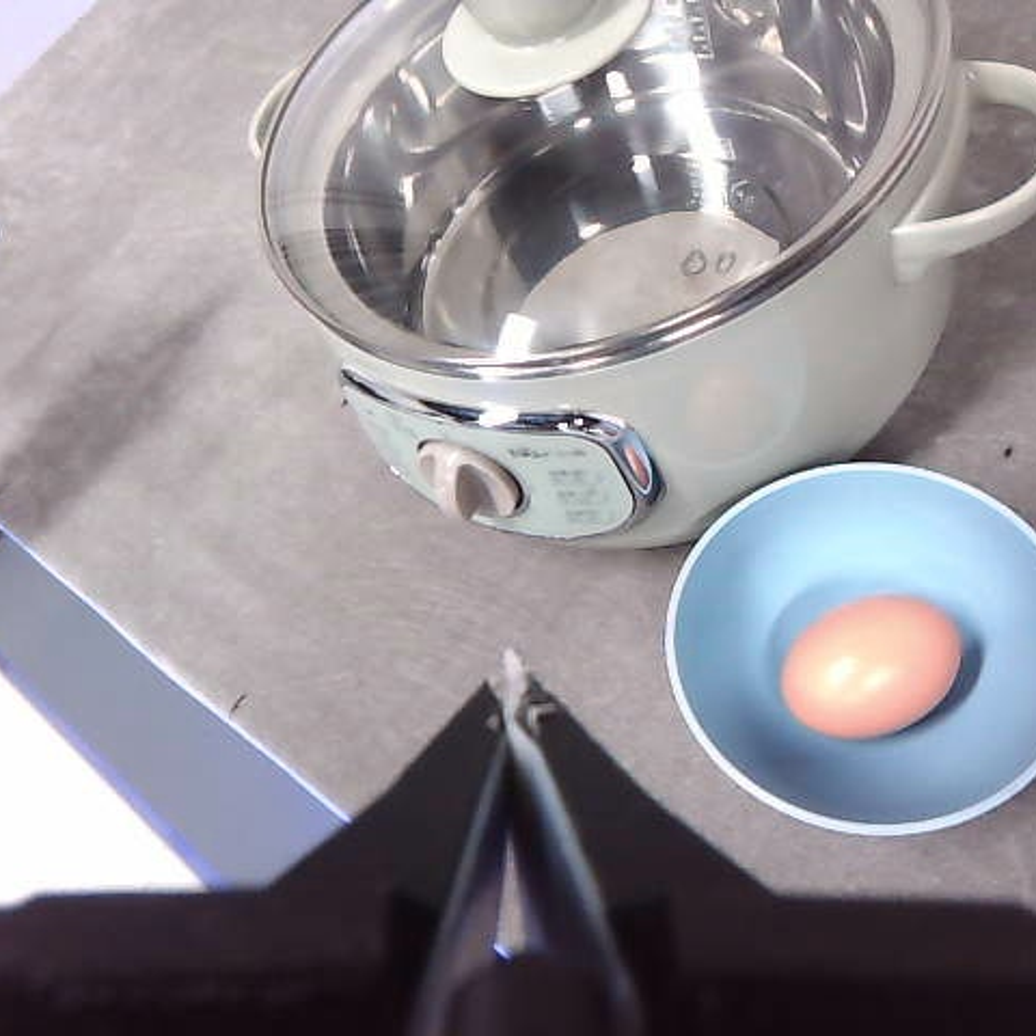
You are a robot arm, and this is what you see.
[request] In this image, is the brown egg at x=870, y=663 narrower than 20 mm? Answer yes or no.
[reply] no
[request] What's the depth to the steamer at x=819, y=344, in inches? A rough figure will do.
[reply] around 12 in
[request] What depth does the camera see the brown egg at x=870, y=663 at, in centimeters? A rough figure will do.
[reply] around 31 cm
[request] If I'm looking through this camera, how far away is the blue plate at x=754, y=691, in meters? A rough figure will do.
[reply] around 0.34 m
